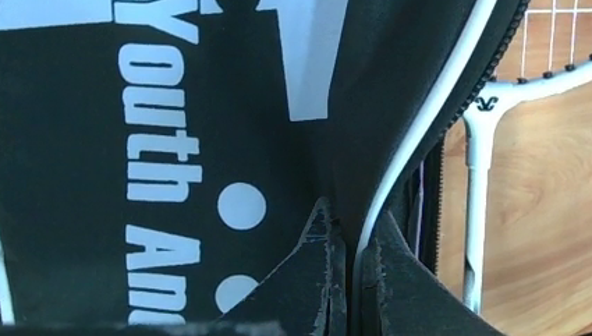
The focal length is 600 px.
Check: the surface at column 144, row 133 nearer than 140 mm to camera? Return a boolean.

false

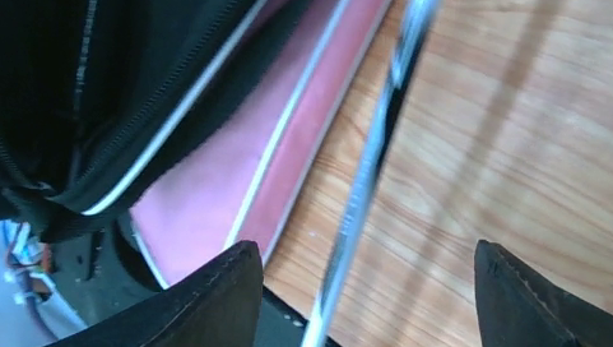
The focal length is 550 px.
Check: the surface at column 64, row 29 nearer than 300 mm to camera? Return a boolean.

true

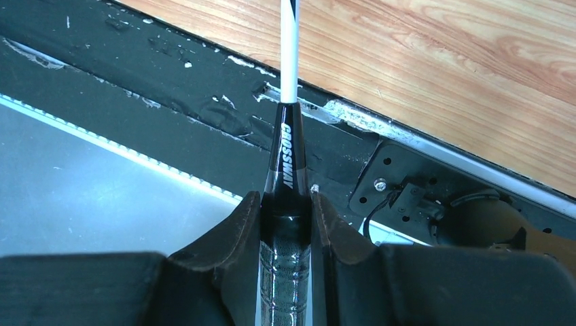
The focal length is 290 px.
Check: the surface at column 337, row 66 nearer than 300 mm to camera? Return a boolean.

true

